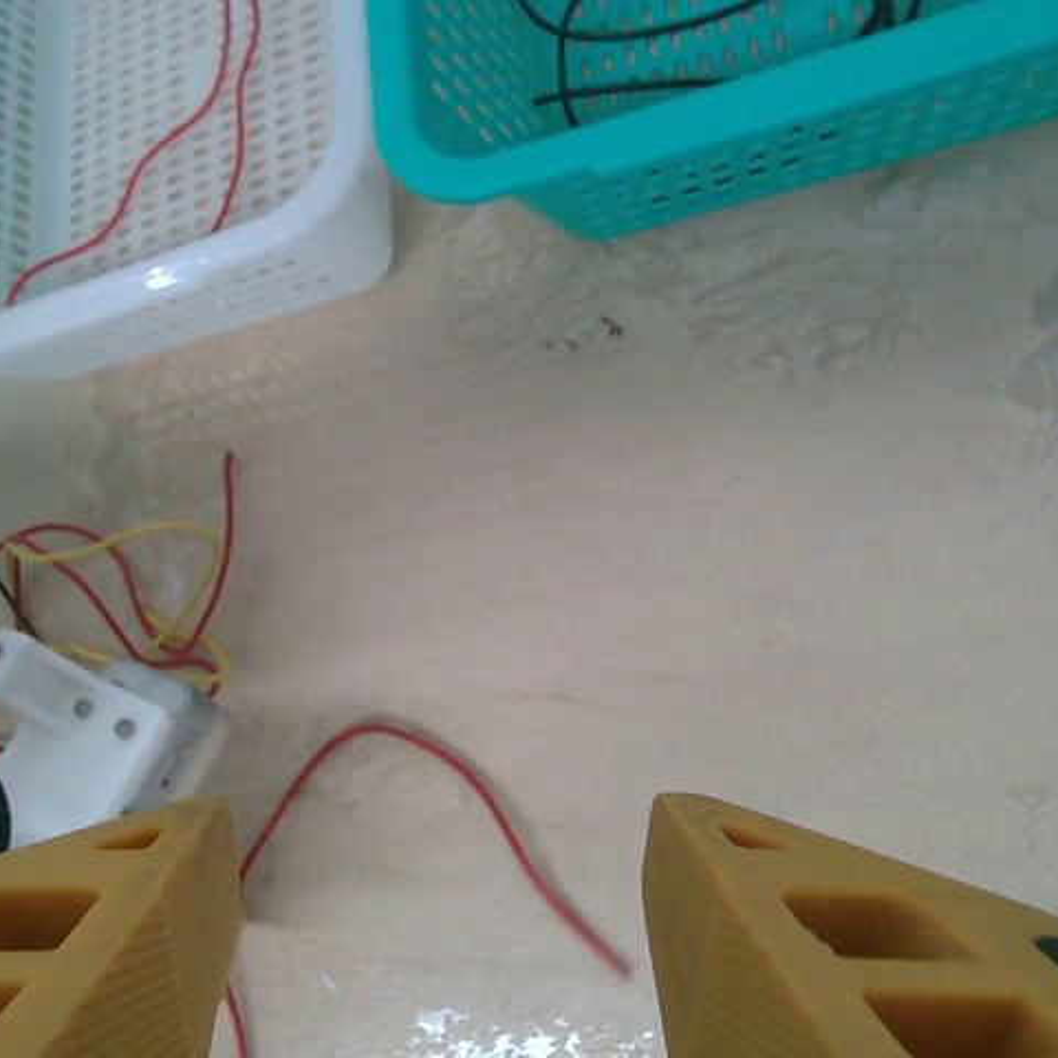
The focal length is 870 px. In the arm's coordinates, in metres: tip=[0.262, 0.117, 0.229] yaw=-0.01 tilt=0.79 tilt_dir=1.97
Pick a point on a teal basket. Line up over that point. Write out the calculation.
Teal basket: at (801, 104)
Where the gripper would land: (692, 770)
Gap right in the image ~ 0.050 m
Gap up in the image ~ 0.161 m
Image right, in the arm's axes = (cos(yaw), sin(yaw)) = (cos(-0.01), sin(-0.01)) = (1.000, -0.010)
Image up, in the arm's axes = (-sin(yaw), cos(yaw)) = (0.010, 1.000)
Move = gap right * image right + gap up * image up = 0.050 * (1.000, -0.010) + 0.161 * (0.010, 1.000) = (0.052, 0.161) m
Target = tip + move = (0.262, 0.117) + (0.052, 0.161) = (0.314, 0.278) m
Distance to move = sqrt(0.052**2 + 0.161**2) = 0.169 m
Lined up to begin with (within 0.02 m)? 0.169 >= 0.02, so no
